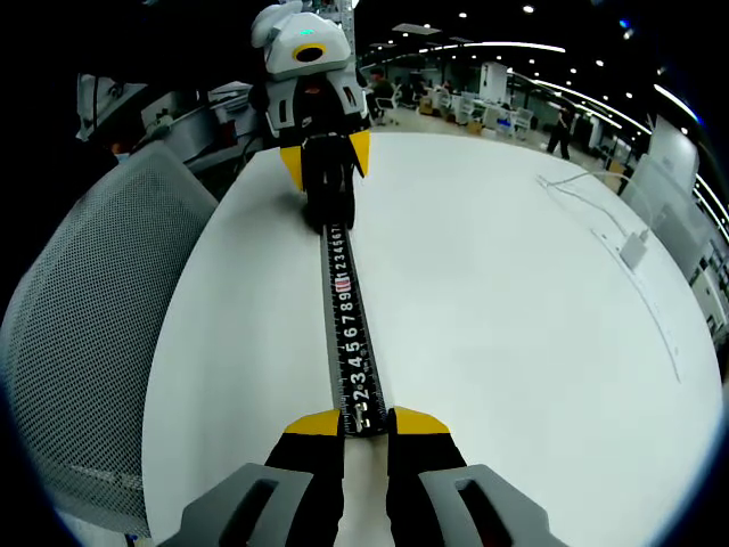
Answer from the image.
<question>How much further away from here is pixel column 484, row 185 than pixel column 444, row 406? Round it.</question>
<answer>16cm</answer>
<question>From the camera's point of view, is pixel column 365, row 386 or pixel column 540, row 211 farther away?</question>
<answer>Pixel column 540, row 211</answer>
<question>Pixel column 226, row 227: more than 10cm from the lens or not? Write 1 for yes and 0 for no.</question>
<answer>1</answer>
<question>What's the distance from my viewpoint to pixel column 300, row 148? Round it.</question>
<answer>20cm</answer>
